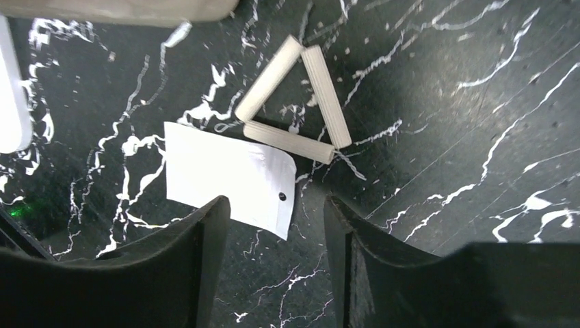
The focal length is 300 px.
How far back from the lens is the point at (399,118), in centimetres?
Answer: 15.6 centimetres.
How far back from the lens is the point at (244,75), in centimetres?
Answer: 17.6 centimetres.
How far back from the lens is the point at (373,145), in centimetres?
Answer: 16.4 centimetres.
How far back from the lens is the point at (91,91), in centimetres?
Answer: 21.9 centimetres.
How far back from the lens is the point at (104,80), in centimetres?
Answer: 21.2 centimetres.
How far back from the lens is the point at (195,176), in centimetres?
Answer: 20.8 centimetres.
